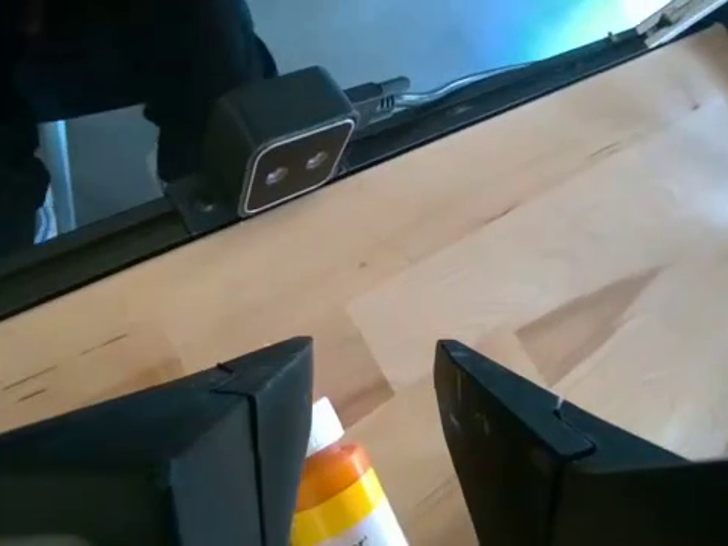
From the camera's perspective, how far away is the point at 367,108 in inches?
7.95

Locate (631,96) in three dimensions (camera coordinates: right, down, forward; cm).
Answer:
(17.9, -11.9, 34.0)

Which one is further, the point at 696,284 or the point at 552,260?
the point at 696,284

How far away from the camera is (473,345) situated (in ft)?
0.744

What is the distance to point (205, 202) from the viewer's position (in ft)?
0.641

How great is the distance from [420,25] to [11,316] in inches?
9.96

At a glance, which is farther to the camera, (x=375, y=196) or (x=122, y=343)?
(x=375, y=196)

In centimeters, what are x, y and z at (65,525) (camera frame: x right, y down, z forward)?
(-2.2, 1.9, 3.5)

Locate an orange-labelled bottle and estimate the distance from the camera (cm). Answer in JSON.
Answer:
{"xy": [340, 493], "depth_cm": 15.2}

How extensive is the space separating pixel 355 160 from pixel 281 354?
155 millimetres

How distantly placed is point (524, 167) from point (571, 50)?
112 mm

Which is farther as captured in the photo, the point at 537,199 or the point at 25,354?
the point at 537,199

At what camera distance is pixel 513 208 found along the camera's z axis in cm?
26.5

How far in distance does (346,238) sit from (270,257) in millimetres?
36

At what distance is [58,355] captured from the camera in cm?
16.2

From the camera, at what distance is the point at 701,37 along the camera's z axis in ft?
1.308

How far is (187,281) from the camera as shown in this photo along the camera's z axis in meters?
0.186

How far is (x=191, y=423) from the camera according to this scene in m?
0.052
